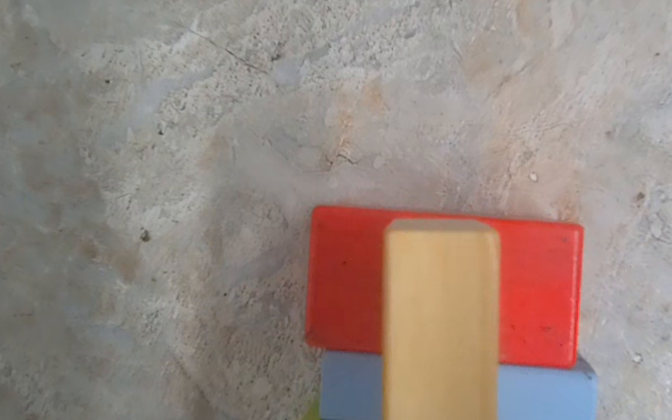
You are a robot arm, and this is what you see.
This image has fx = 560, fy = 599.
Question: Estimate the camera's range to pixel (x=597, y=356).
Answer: Estimated at 14.0 cm.

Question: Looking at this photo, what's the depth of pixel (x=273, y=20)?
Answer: Roughly 15.5 cm from the viewpoint.

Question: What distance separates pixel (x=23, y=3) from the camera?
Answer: Roughly 16.9 cm from the viewpoint.

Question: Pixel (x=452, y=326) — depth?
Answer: It's about 6.8 cm away.

